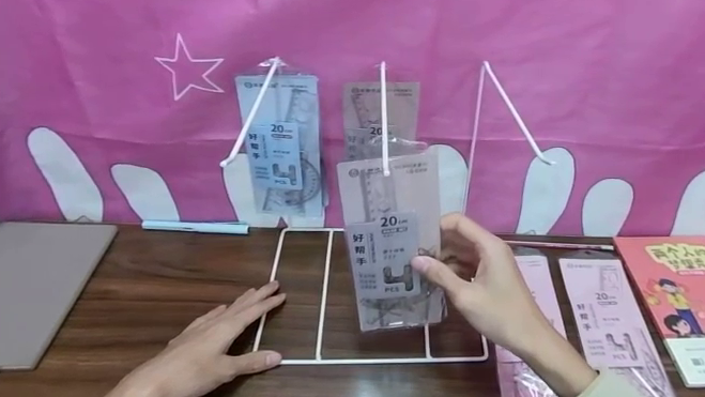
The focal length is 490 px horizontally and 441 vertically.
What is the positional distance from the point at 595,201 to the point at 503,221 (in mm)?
130

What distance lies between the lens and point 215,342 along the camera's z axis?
0.52 meters

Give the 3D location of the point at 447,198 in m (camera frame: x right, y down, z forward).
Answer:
(0.127, 0.000, 0.654)

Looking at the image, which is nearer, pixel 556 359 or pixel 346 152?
pixel 556 359

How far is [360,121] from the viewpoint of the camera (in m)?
0.55

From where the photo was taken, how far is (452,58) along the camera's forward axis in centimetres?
52.0

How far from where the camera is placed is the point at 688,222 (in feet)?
2.18

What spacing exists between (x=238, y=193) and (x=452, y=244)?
0.31 meters

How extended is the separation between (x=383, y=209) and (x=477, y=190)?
26.1 centimetres

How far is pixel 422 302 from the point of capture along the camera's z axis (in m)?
0.49

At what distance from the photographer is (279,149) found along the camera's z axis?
0.57 metres

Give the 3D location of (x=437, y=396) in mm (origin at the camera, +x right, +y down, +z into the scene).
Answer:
(88, 225, 519)

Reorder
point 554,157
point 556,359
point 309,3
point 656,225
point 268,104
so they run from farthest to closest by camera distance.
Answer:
point 656,225 > point 554,157 > point 268,104 > point 309,3 > point 556,359

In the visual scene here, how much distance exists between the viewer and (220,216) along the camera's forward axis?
27.47 inches

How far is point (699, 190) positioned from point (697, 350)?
0.771ft

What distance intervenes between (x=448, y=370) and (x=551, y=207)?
0.929ft

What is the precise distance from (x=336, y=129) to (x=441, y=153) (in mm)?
134

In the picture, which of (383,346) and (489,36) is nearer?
(489,36)

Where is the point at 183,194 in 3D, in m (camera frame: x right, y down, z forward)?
(-0.215, -0.007, 0.673)

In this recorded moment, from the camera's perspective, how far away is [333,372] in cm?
54.5

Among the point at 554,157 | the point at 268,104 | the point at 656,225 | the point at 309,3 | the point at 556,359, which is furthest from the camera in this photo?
the point at 656,225

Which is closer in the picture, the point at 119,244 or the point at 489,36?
the point at 489,36

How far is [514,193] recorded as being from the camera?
2.136ft
